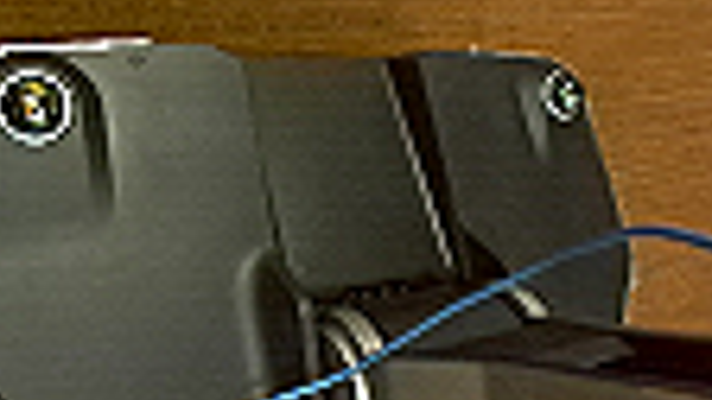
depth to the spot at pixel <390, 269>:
55 centimetres
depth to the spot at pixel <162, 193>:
44 centimetres
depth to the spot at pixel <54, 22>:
66 centimetres
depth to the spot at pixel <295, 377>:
43 centimetres
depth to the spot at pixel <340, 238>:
54 centimetres
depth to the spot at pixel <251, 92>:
55 centimetres
